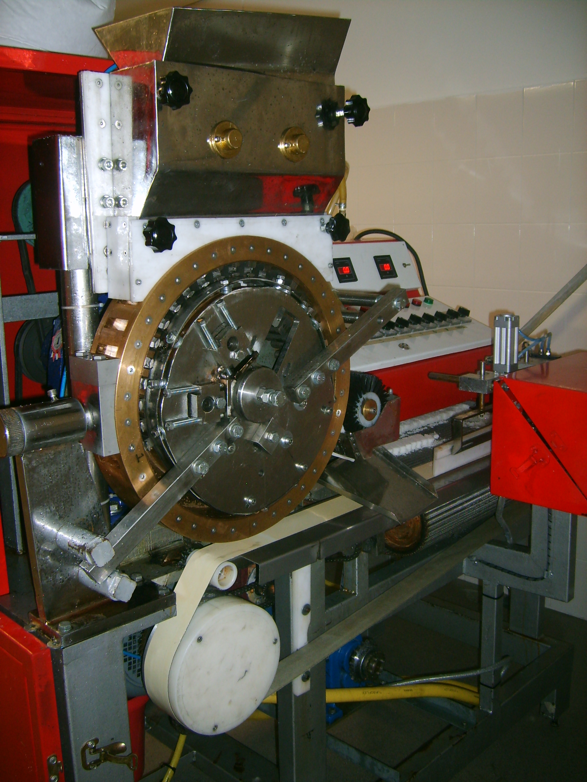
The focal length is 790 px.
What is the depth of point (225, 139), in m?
1.143
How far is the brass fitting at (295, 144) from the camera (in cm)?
125.0
